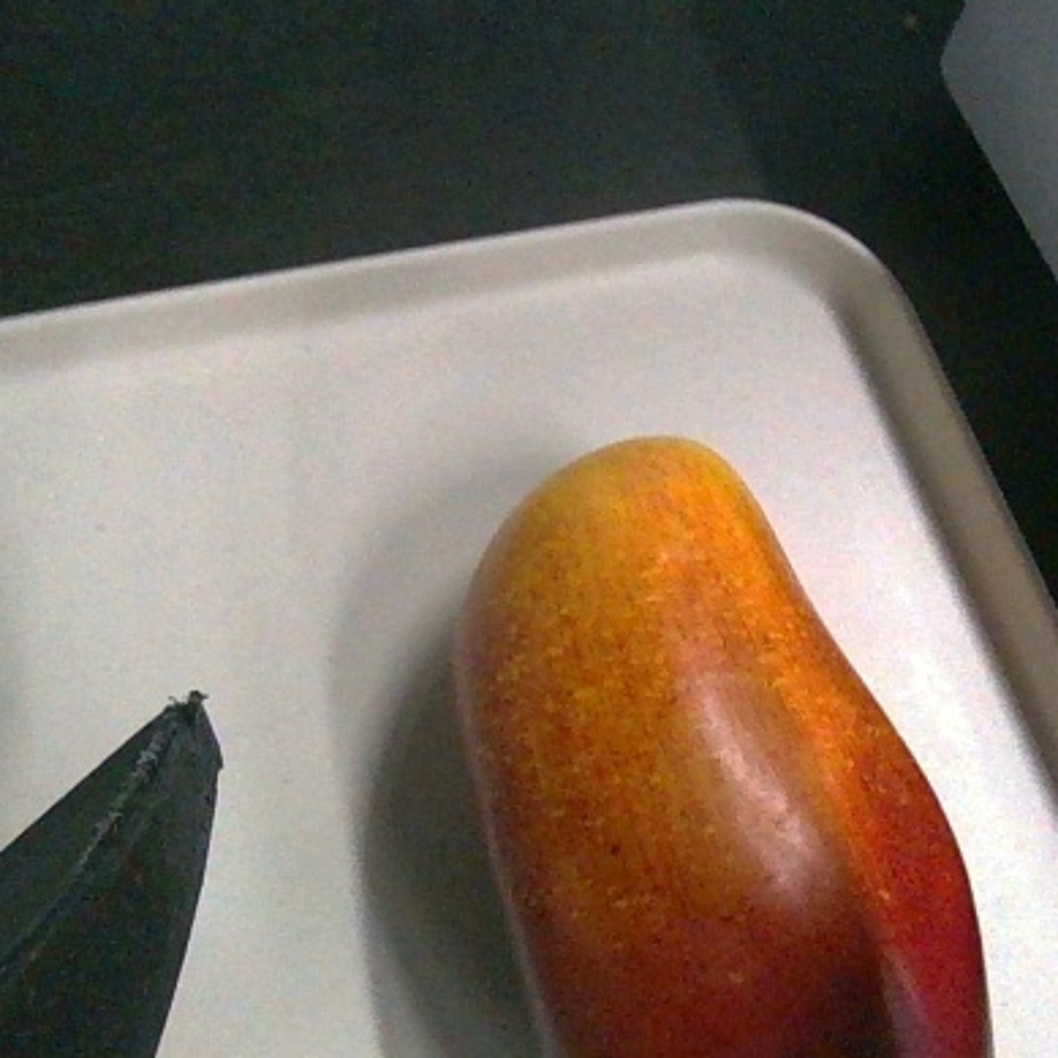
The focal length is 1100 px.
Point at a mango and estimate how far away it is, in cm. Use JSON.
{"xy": [716, 806], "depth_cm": 12.4}
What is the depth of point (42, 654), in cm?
18.9
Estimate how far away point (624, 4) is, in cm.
27.7
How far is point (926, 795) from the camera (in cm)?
14.9
